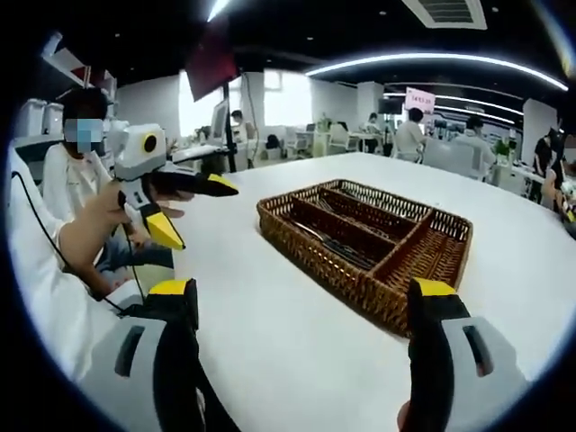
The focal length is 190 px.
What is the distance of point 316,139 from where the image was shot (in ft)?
13.089

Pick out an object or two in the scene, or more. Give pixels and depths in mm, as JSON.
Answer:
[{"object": "table", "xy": [270, 333], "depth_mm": 167}, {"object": "basket", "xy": [364, 238], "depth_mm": 271}]

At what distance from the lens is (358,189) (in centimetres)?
46.2

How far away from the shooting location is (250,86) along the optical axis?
3926mm

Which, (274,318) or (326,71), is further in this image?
(326,71)

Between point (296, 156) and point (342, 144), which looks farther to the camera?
point (296, 156)

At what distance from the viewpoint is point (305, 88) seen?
466.4 cm

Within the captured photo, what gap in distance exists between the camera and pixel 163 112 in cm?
308.9

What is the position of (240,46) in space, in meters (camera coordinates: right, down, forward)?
(-1.160, -3.089, 2.751)

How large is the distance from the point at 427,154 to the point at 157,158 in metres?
1.960

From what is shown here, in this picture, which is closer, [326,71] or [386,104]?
[386,104]

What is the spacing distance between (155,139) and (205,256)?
0.667ft

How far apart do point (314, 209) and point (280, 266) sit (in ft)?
0.424

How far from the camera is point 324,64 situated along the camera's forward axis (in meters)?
3.864

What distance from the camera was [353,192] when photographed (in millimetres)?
476

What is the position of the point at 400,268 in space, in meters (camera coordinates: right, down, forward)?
(0.146, 0.098, 0.237)

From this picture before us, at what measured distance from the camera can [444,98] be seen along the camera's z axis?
3.300 meters

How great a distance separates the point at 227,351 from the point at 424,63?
500.6cm
